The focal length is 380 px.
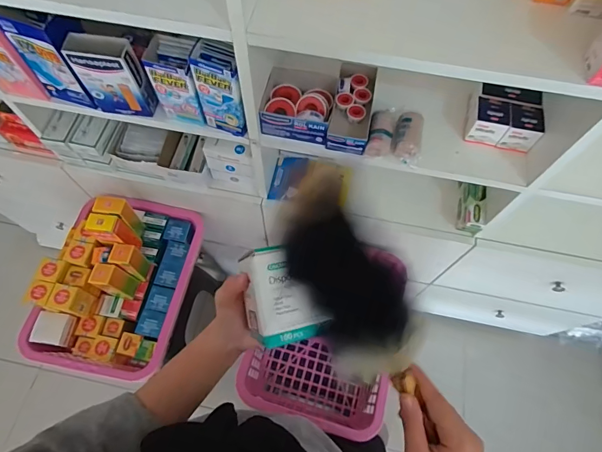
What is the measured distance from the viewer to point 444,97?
2.266 ft

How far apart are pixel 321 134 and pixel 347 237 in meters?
0.349

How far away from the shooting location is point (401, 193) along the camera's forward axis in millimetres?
864

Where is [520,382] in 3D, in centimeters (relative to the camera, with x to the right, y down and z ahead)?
(82.3, 58.8, 141.8)

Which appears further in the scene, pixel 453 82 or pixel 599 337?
pixel 599 337

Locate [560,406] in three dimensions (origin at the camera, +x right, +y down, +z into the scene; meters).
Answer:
(0.936, 0.649, 1.364)

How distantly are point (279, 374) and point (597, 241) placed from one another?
0.779 m

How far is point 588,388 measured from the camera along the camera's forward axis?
1339 mm

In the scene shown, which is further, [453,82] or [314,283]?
[453,82]

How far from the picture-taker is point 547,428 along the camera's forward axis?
4.511 ft

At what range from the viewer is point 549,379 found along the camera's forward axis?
54.48 inches

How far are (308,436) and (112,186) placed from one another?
766 mm

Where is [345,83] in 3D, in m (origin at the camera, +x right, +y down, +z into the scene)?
(0.082, -0.263, 0.700)

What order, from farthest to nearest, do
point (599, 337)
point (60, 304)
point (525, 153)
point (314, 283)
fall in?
point (599, 337), point (60, 304), point (525, 153), point (314, 283)

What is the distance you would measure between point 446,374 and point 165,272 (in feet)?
3.832

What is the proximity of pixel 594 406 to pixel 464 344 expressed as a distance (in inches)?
17.66

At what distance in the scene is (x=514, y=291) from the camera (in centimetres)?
100.5

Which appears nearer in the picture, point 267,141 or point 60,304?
point 267,141

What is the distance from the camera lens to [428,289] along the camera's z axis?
115.5 centimetres

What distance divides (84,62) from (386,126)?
19.45 inches

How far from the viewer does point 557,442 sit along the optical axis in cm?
135.1

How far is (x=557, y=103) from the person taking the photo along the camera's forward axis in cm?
64.3

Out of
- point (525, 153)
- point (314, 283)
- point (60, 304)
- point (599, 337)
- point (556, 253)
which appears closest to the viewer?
point (314, 283)
